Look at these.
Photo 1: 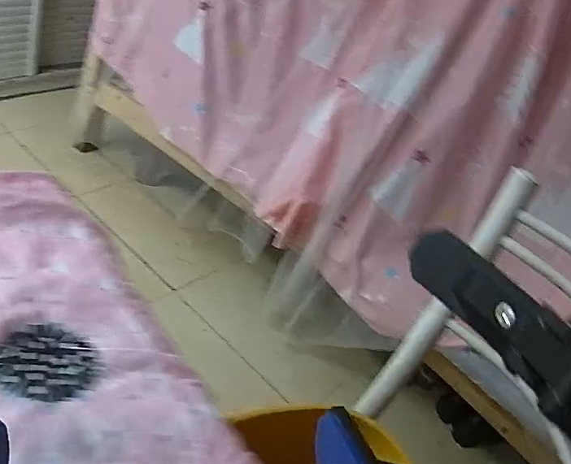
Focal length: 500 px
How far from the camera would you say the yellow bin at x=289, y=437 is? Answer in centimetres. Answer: 40.1 centimeters
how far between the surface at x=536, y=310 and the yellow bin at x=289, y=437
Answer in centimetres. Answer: 32.8 centimeters
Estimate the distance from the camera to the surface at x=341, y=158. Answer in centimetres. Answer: 117.1 centimeters
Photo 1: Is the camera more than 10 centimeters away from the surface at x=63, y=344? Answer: yes
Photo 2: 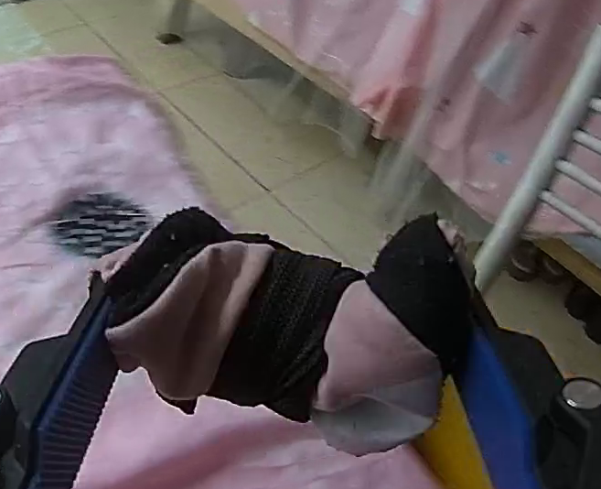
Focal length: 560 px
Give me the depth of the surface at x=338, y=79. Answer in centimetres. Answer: 134.2 centimeters
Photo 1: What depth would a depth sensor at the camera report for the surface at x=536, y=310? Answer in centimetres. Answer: 11.7 centimeters
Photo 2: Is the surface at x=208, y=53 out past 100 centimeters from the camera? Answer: yes
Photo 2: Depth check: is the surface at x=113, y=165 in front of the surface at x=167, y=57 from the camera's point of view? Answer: yes
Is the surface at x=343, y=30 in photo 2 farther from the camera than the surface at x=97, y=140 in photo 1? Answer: no
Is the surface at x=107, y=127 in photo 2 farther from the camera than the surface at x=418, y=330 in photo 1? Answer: no
